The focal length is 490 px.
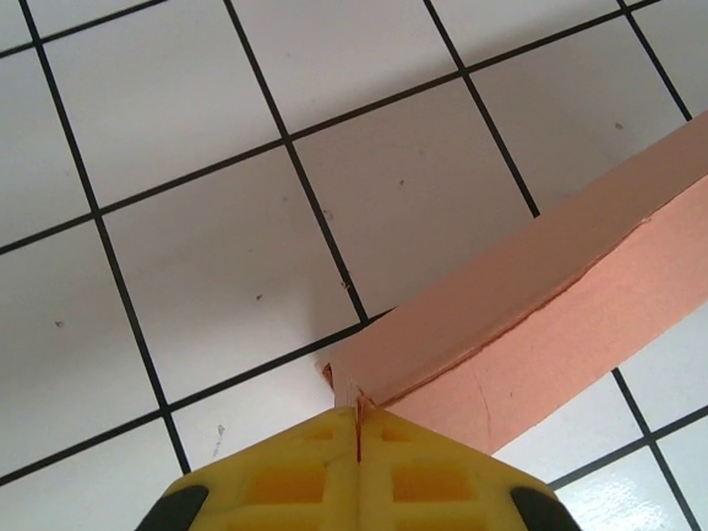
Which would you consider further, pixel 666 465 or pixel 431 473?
pixel 666 465

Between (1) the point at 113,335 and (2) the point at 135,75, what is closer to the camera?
(1) the point at 113,335

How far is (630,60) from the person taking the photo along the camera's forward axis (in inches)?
10.17

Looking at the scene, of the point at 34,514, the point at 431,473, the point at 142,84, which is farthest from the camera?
the point at 142,84

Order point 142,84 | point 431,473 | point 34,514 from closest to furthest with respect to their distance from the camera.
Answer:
point 431,473 → point 34,514 → point 142,84

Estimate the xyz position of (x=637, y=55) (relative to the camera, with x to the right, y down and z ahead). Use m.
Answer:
(0.153, -0.113, 0.259)

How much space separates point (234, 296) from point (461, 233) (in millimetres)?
114

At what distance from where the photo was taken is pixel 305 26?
25.4cm

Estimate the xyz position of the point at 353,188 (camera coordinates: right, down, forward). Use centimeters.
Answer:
(0.0, -3.8, 24.0)

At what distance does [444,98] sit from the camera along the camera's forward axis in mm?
250

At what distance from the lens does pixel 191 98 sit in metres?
0.245

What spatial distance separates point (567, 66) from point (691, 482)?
21.1 cm

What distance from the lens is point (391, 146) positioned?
9.64 inches

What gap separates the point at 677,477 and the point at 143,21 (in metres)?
0.345

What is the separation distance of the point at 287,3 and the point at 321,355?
0.186m

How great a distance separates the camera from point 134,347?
223 millimetres

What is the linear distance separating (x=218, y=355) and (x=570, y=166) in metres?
0.197

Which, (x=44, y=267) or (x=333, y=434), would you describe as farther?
(x=44, y=267)

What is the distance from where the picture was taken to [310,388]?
8.79 inches

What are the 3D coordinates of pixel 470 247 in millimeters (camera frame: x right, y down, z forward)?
(57, -9, 238)

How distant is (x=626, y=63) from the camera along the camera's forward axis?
25.8cm

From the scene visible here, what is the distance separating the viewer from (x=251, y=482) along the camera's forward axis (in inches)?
2.66

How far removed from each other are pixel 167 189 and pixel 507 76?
0.607ft
